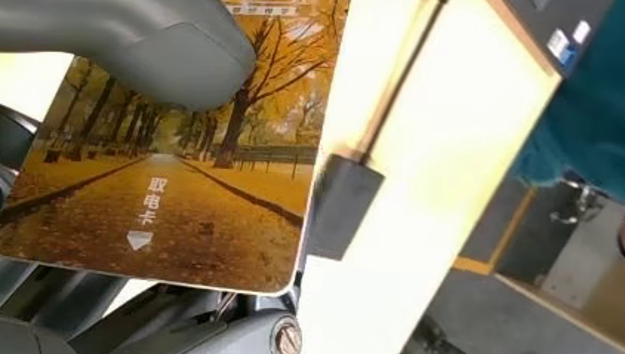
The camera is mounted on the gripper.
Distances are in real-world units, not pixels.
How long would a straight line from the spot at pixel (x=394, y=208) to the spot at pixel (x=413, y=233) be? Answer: ~1.9 in.
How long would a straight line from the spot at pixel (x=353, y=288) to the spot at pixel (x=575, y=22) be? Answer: ~11.1 in.
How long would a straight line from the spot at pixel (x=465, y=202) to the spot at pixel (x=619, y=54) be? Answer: ~15.5 in.
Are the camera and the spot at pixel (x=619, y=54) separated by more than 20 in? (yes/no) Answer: Yes.
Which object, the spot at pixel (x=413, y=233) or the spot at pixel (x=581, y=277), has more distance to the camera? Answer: The spot at pixel (x=581, y=277).
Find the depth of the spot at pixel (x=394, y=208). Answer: ~19.8 in.
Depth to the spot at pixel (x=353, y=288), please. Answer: ~20.1 in.
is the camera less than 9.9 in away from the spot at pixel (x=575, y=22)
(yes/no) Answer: No.
